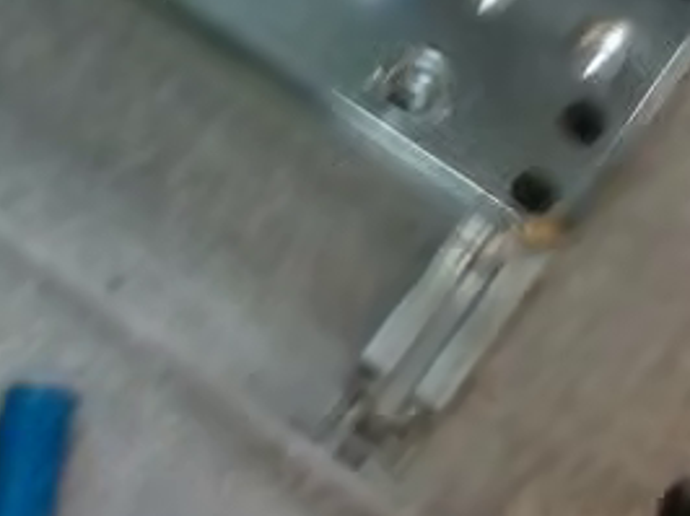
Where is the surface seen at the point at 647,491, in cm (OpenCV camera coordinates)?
(7.6, 5.9, 42.0)

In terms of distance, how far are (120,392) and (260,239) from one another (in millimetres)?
56

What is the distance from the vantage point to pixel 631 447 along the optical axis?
422mm

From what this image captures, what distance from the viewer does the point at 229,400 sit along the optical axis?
1.374 feet

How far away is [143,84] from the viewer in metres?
0.434

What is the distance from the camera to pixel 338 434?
41.4cm

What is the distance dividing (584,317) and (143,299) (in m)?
0.117

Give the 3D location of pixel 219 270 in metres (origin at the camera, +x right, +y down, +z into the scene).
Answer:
(-0.034, 0.004, 0.425)

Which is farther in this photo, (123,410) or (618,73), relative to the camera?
(123,410)

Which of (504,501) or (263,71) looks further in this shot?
(504,501)

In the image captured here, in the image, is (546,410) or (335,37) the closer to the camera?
(335,37)

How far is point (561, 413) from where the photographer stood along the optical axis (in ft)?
1.388

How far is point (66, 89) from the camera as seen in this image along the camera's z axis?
43.2 centimetres

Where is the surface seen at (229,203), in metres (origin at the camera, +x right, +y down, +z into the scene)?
(-0.031, -0.015, 0.429)

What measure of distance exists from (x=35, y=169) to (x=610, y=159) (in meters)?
0.154

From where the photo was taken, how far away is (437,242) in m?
0.430

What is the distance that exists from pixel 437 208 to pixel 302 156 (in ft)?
0.128

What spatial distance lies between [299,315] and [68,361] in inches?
2.47

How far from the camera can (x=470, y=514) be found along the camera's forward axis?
41.7cm

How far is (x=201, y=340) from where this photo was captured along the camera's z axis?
42.1 cm

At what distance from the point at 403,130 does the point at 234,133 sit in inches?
2.81
